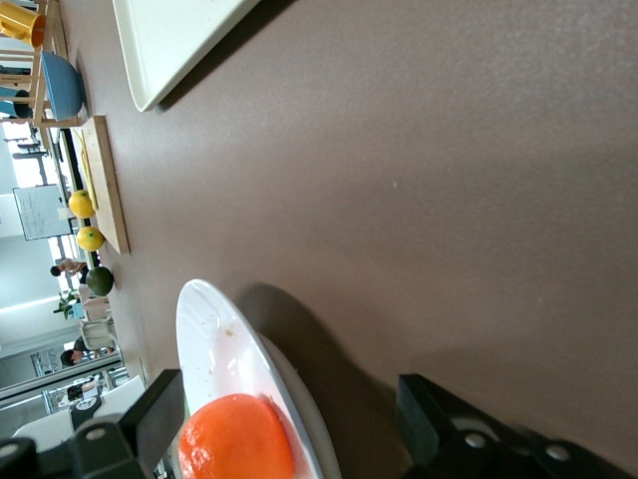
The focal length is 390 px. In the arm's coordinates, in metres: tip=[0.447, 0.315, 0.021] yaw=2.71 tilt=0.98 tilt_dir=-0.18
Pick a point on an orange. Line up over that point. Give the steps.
Orange: pixel (233, 439)
Where the gripper would land: (296, 381)
Gap right in the picture ≈ -0.047 m
Gap up in the picture ≈ -0.062 m
Picture right, in the arm's axes = (cos(yaw), sin(yaw)) = (cos(2.71), sin(2.71)) = (-0.908, 0.418)
Picture up, in the arm's axes = (-sin(yaw), cos(yaw)) = (-0.418, -0.908)
Move = gap right × picture right + gap up × picture up = -0.047 × (-0.908, 0.418) + (-0.062) × (-0.418, -0.908) = (0.069, 0.037) m
New position = tip + move = (0.447, 0.315) + (0.069, 0.037) = (0.516, 0.352) m
Distance to move = √(0.069² + 0.037²) = 0.078 m
Lined up to begin with (within 0.02 m)? 0.078 ≥ 0.02, so no
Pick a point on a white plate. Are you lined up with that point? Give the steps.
White plate: pixel (224, 359)
Where the gripper would land: (296, 381)
Gap right in the picture ≈ -0.125 m
Gap up in the picture ≈ -0.066 m (measured parallel to the ground, though from here the point appears above the landing spot)
Picture right, in the arm's axes = (cos(yaw), sin(yaw)) = (cos(2.71), sin(2.71)) = (-0.908, 0.418)
Picture up, in the arm's axes = (-sin(yaw), cos(yaw)) = (-0.418, -0.908)
Move = gap right × picture right + gap up × picture up = -0.125 × (-0.908, 0.418) + (-0.066) × (-0.418, -0.908) = (0.141, 0.008) m
New position = tip + move = (0.447, 0.315) + (0.141, 0.008) = (0.588, 0.323) m
Distance to move = √(0.141² + 0.008²) = 0.141 m
Lined up (within 0.02 m)? 0.141 ≥ 0.02, so no
